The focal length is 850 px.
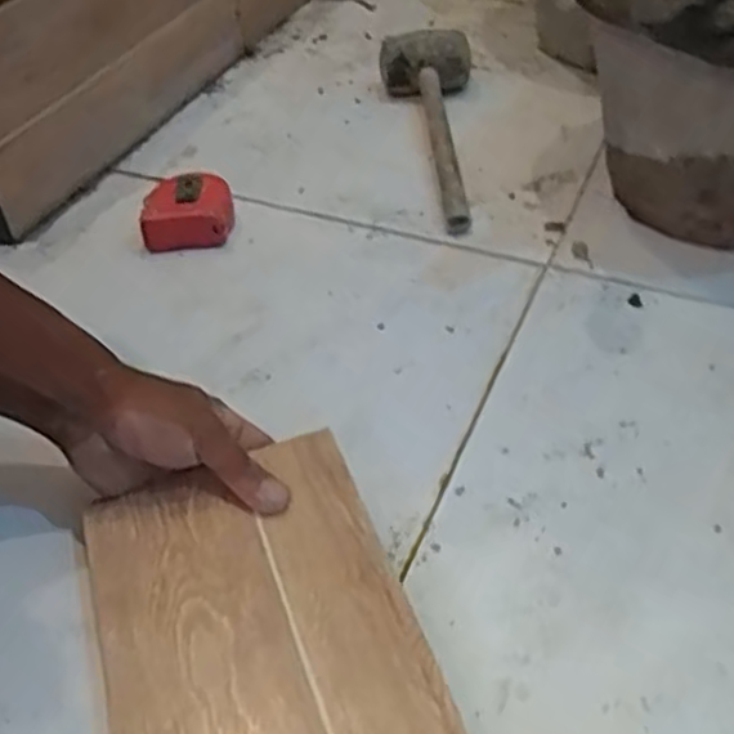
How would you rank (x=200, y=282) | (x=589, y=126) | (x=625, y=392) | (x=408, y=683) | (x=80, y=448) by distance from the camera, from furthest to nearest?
(x=589, y=126)
(x=200, y=282)
(x=625, y=392)
(x=80, y=448)
(x=408, y=683)

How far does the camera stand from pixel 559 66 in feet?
3.050

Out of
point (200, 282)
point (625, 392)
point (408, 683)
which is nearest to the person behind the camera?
point (408, 683)

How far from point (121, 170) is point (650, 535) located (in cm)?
60.7

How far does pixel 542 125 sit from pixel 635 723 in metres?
0.584

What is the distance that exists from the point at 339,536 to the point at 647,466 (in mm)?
206

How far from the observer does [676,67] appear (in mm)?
580

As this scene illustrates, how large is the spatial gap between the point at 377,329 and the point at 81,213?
1.067 ft

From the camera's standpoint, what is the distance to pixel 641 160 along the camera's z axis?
687 millimetres

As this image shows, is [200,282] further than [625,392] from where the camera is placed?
Yes

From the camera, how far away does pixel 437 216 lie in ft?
2.468

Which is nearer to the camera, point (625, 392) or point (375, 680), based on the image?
point (375, 680)

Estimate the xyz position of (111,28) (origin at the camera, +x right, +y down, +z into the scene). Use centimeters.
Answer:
(-23.7, -31.4, 78.2)

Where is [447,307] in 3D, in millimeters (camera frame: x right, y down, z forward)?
(63, -47, 666)

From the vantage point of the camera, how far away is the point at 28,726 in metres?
0.458

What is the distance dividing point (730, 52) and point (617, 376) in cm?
22.7

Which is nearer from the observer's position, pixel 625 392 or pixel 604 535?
pixel 604 535

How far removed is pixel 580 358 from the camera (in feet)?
2.022

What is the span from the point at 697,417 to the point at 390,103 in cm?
48.8

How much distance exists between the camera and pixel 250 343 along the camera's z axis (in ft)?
2.149

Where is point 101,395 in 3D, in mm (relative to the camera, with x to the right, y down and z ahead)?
(-151, 16, 486)

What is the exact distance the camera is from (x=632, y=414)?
57.7 centimetres

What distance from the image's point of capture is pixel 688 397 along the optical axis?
0.593m
